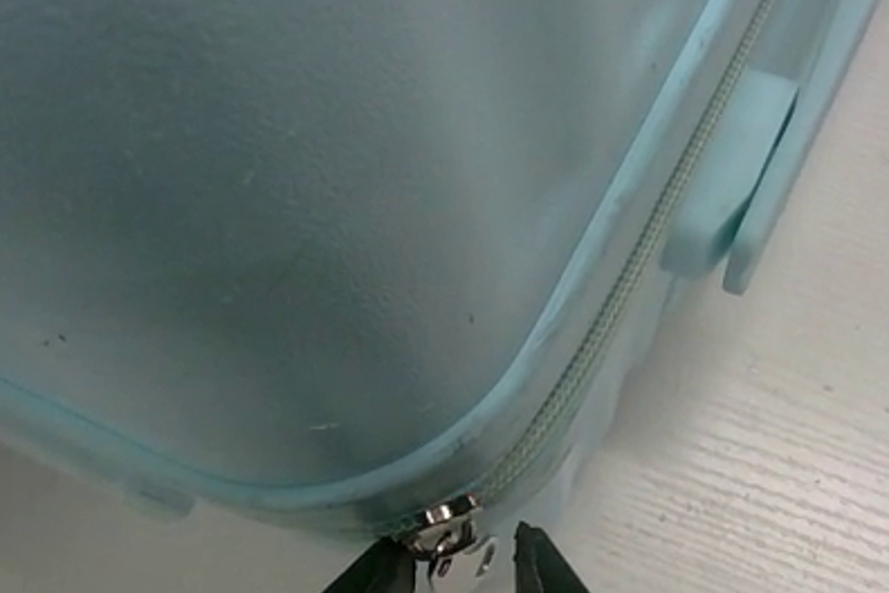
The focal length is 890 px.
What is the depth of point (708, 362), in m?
0.260
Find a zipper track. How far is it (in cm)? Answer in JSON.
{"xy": [622, 288], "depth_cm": 13.7}
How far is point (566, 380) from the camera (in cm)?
13.1
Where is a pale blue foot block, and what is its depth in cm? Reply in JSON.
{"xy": [759, 160], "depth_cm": 16.4}
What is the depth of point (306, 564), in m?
0.252
